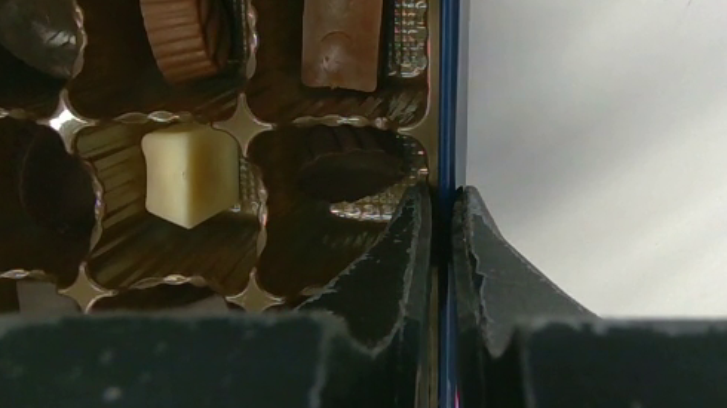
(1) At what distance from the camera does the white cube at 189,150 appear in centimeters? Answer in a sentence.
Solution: Judging by eye, the white cube at 189,150 is 17 centimetres from the camera.
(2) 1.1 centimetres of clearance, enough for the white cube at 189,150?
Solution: nope
